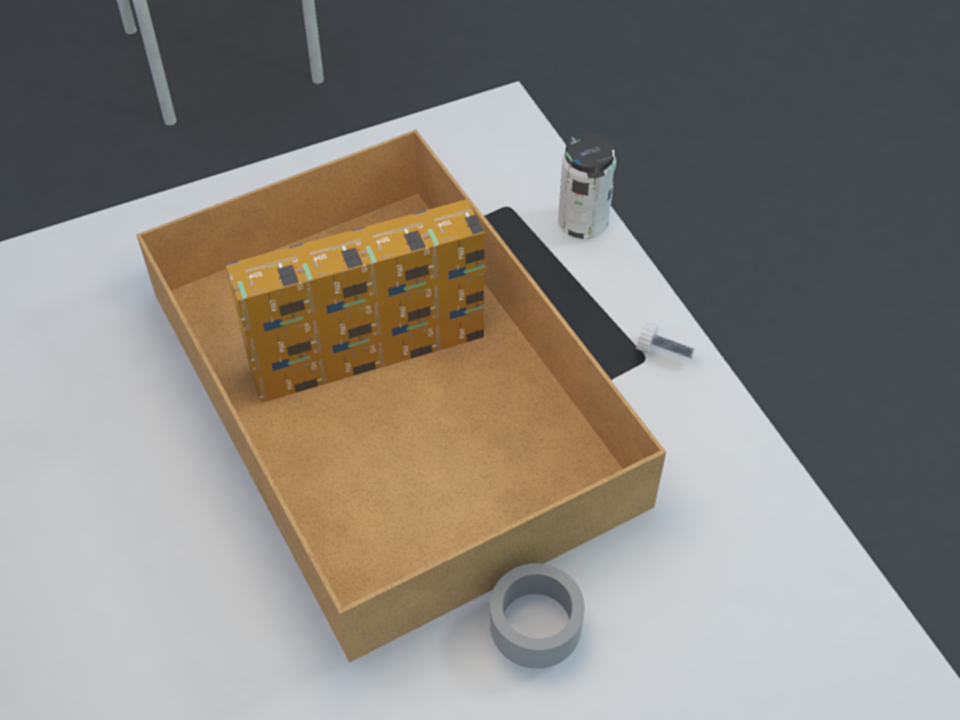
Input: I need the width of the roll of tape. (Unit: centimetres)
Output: Somewhere near 10 cm.
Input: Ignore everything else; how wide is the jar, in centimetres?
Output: I'd put it at 7 cm.
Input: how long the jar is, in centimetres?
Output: 15 cm or so.
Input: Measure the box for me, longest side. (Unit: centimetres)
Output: 30 cm end to end.
